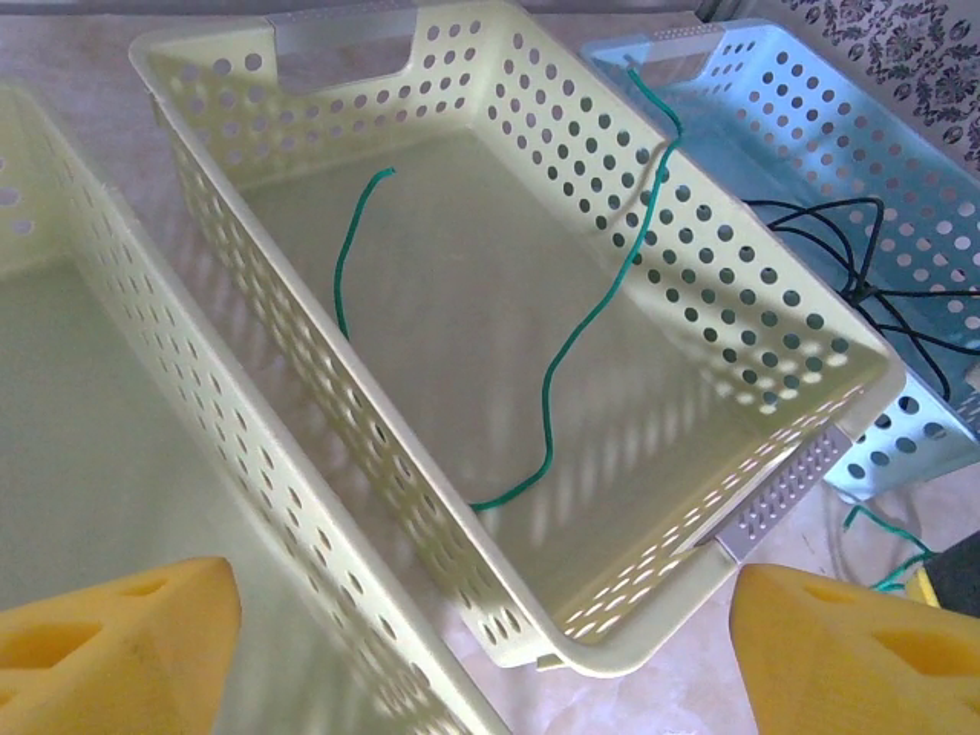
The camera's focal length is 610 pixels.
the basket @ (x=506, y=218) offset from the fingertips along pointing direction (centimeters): 29
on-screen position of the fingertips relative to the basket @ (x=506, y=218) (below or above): below
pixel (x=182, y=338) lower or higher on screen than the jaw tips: higher
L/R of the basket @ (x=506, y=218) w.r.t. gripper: right
